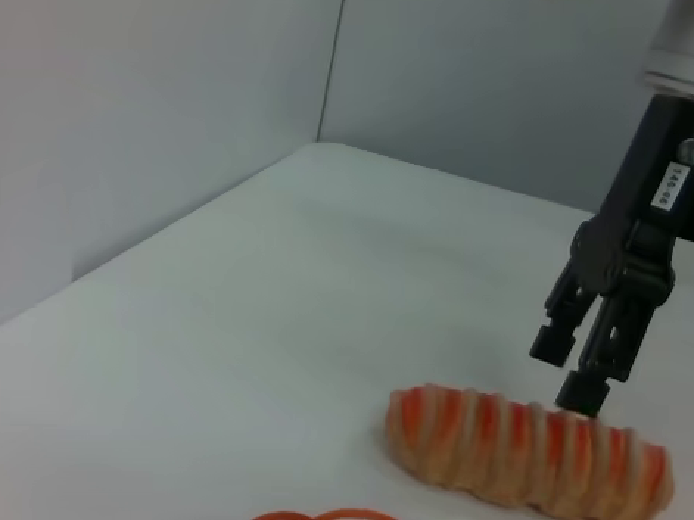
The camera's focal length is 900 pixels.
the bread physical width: 0.052 m
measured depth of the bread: 0.429 m
